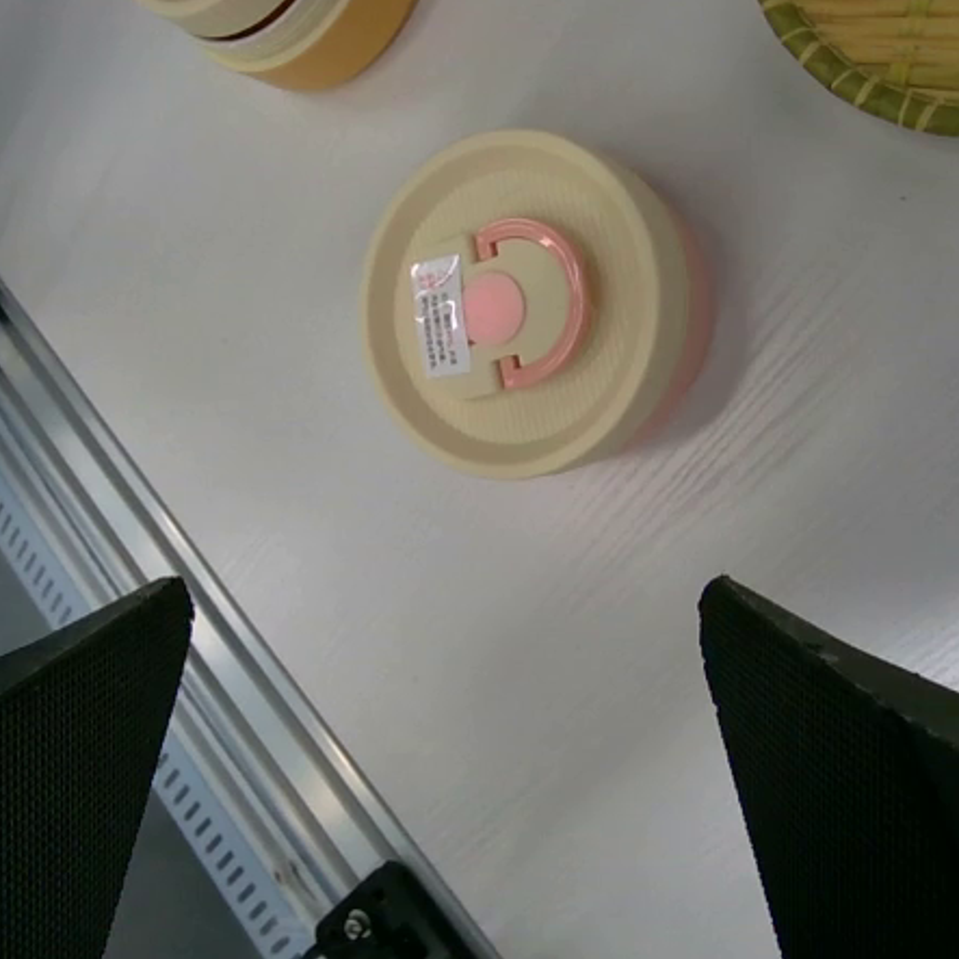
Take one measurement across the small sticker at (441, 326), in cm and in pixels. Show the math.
True span ≈ 4.0 cm
Edge pixels: (435, 260), (446, 376)
Span in the image = √((446 − 435)² + (376 − 260)²) = 117 px
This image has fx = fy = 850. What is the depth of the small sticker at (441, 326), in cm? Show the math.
Distance = focal length × true span / span in the image = 850 × 4.0 / 117 = 29.1 cm
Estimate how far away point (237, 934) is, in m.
0.462
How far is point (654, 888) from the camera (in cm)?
34.0
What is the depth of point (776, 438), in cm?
30.2
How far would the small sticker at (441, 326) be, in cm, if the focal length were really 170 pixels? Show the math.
Distance = focal length × true span / span in the image = 170 × 4.0 / 117 = 5.8 cm
